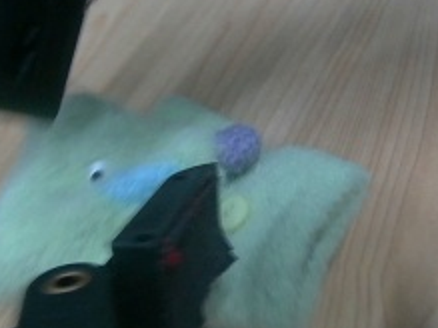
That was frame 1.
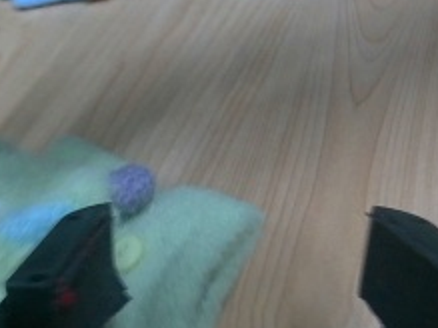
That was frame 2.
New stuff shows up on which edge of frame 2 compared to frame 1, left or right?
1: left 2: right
2

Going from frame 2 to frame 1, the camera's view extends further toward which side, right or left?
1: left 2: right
1

